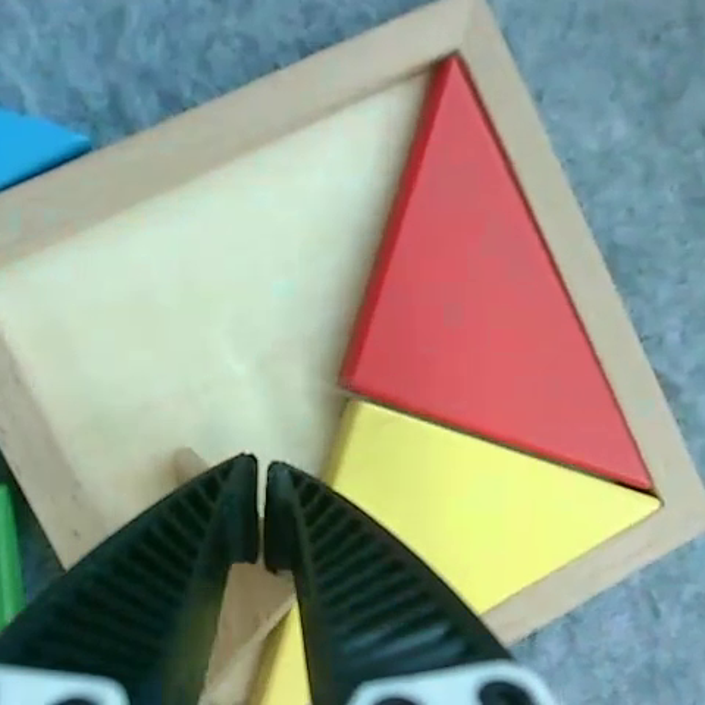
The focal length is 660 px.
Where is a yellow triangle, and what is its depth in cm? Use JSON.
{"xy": [470, 507], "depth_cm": 13.0}
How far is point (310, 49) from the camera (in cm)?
13.1
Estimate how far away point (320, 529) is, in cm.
10.2
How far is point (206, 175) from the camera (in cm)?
12.4
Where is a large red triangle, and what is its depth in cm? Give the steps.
Pixel: (470, 294)
Endpoints: (344, 367), (555, 271)
Size in pixels = √((555 − 344)² + (367 − 271)²) = 232 px
Physical size ≈ 4.7 cm
Distance from the camera = focal length × physical size ÷ size in pixels = 660 × 4.7 ÷ 232 = 13.4 cm
